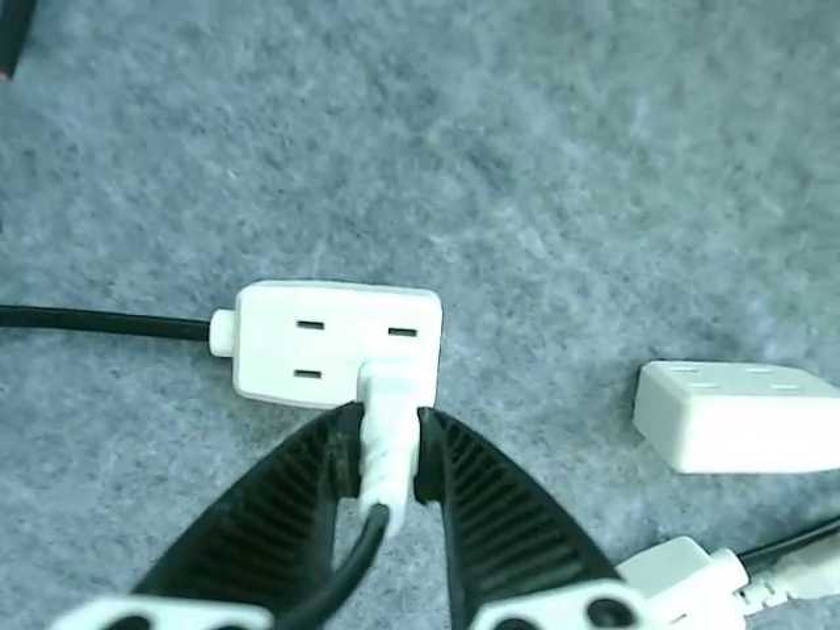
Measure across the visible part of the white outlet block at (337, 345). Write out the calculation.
Actual size ≈ 5.7 cm
Edge pixels: (209, 345), (440, 345)
Apparent size = 440 - 209 = 231 px
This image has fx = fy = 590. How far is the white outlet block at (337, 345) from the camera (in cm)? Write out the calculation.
Distance from the camera = focal length × actual size / apparent size = 590 × 5.7 / 231 = 14.6 cm
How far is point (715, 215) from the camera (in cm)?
16.6
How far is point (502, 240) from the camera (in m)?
0.162
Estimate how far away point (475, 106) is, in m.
0.156
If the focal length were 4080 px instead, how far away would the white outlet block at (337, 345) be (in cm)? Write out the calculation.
Distance from the camera = focal length × actual size / apparent size = 4080 × 5.7 / 231 = 100.7 cm
